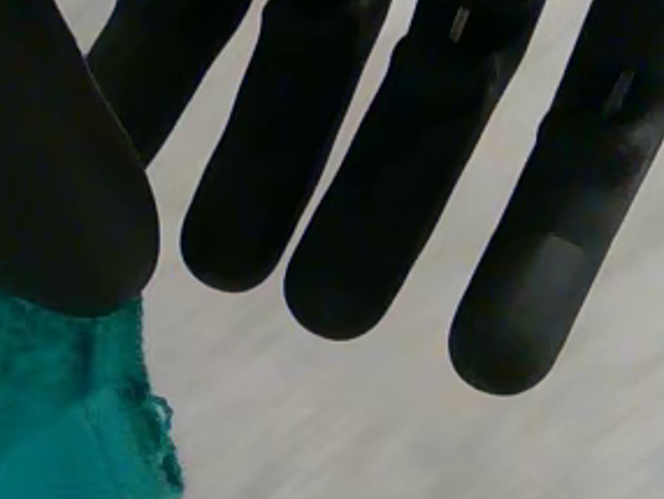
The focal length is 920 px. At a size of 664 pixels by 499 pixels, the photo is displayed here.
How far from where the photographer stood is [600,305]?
0.562 metres

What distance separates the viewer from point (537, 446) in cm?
54.7

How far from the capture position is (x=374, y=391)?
538 mm

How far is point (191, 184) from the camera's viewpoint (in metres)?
0.540

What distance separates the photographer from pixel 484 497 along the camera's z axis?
53.9 cm

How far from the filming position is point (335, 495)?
528 millimetres
